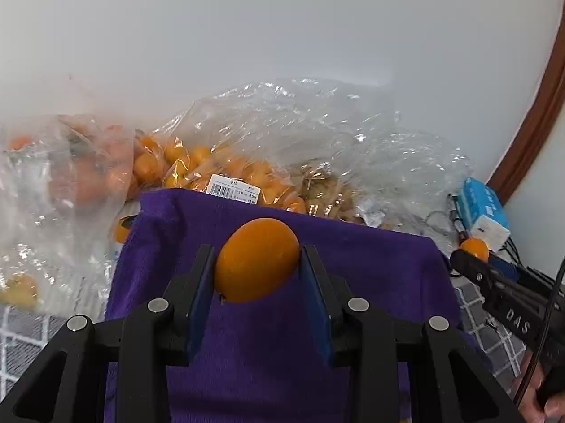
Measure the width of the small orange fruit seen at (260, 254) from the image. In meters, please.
0.040 m
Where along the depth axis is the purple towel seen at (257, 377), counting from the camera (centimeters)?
17.9 cm
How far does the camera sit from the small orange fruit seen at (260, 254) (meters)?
0.106 m
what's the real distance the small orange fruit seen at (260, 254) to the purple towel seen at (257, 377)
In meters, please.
0.146 m
